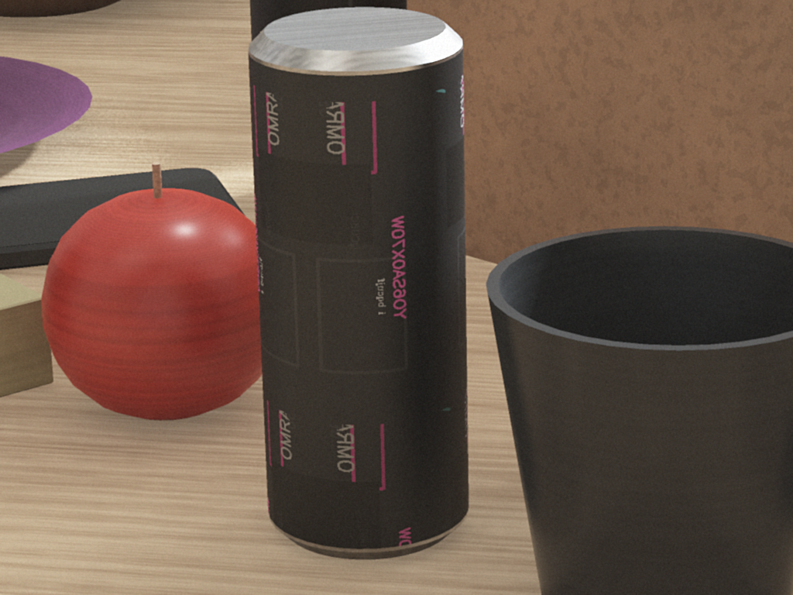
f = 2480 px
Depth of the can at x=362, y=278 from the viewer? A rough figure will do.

Approximately 606 mm.

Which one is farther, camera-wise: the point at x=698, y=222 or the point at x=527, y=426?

I'd go with the point at x=698, y=222.

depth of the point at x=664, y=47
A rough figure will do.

The point at x=664, y=47 sits about 776 mm away.

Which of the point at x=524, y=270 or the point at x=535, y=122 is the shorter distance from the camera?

The point at x=524, y=270 is nearer the lens.

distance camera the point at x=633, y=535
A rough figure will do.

Close to 569 mm.

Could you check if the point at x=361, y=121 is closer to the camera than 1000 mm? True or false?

true

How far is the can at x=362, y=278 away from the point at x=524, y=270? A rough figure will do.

Looks like 40 mm.

